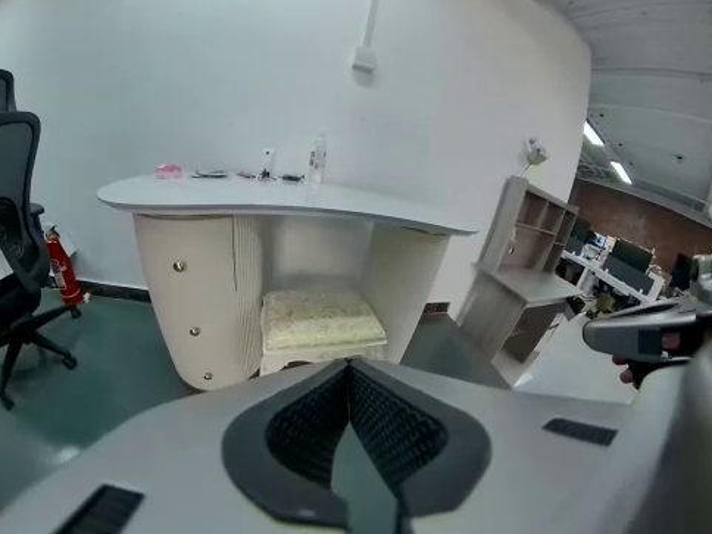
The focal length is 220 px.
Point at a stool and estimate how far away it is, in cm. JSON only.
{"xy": [321, 315], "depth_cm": 62.7}
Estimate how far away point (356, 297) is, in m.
0.750
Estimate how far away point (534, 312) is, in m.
1.354
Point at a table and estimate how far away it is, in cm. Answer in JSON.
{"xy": [387, 219], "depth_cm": 57.5}
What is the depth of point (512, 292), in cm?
105.2
